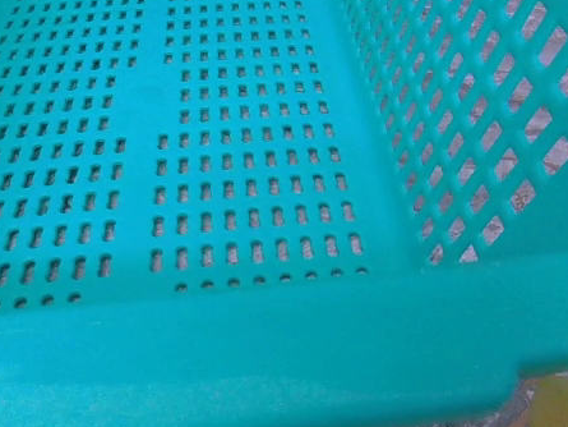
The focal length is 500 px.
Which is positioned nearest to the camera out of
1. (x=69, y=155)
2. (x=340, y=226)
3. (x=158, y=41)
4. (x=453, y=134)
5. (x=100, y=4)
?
(x=453, y=134)

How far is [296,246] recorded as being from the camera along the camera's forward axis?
18.9 cm

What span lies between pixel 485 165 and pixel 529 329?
95 mm

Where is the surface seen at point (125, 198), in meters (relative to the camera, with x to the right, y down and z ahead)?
(-0.064, -0.006, 0.202)

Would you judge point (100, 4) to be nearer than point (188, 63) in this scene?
No

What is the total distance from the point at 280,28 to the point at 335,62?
0.134 ft

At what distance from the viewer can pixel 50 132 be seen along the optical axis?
0.738ft

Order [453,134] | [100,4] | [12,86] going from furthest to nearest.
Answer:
[100,4] > [12,86] > [453,134]

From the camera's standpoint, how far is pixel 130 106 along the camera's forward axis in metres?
0.236

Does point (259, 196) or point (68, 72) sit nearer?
point (259, 196)

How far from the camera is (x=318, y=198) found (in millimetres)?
203

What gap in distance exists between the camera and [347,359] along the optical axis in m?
0.053

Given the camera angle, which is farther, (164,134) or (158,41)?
(158,41)

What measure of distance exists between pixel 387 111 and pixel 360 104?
24 millimetres

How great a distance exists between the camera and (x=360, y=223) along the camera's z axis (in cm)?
19.6

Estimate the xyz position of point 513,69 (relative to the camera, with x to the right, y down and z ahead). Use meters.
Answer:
(0.059, -0.037, 0.128)

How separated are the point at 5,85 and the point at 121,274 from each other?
134mm

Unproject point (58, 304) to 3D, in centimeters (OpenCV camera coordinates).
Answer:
(-7.9, 3.2, 17.3)

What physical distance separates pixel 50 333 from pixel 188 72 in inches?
8.59

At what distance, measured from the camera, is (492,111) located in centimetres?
13.8

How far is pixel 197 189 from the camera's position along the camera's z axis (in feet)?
0.673

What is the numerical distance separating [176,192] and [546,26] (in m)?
0.142

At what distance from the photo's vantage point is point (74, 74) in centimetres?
25.0
